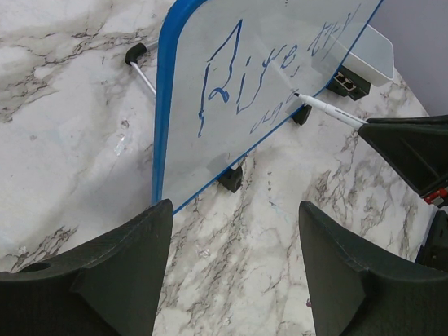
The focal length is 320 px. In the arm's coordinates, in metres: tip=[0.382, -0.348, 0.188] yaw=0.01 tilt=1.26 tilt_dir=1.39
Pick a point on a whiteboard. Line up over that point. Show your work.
Whiteboard: at (252, 37)
Where the gripper would land: (146, 241)
Error right in the image ≈ -0.001 m
Error up in the image ≈ 0.086 m
Image right, in the arm's axes = (cos(yaw), sin(yaw)) = (cos(0.01), sin(0.01)) = (1.000, 0.010)
Image up, in the arm's axes = (-sin(yaw), cos(yaw)) = (-0.010, 1.000)
Move = error right * image right + error up * image up = -0.001 * (1.000, 0.010) + 0.086 * (-0.010, 1.000) = (-0.002, 0.086) m
New position = tip + move = (0.382, -0.348) + (-0.002, 0.086) = (0.380, -0.262) m
Length of the move = sqrt((-0.002)^2 + 0.086^2) = 0.086 m
Lined up already (within 0.02 m)? 0.086 >= 0.02, so no
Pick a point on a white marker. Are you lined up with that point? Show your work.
White marker: at (347, 118)
Where the gripper would land: (146, 241)
Error right in the image ≈ 0.152 m
Error up in the image ≈ 0.116 m
Image right, in the arm's axes = (cos(yaw), sin(yaw)) = (cos(0.01), sin(0.01)) = (1.000, 0.010)
Image up, in the arm's axes = (-sin(yaw), cos(yaw)) = (-0.010, 1.000)
Move = error right * image right + error up * image up = 0.152 * (1.000, 0.010) + 0.116 * (-0.010, 1.000) = (0.151, 0.118) m
New position = tip + move = (0.382, -0.348) + (0.151, 0.118) = (0.533, -0.230) m
Length of the move = sqrt(0.151^2 + 0.118^2) = 0.192 m
Lined up (within 0.02 m)? 0.192 >= 0.02, so no
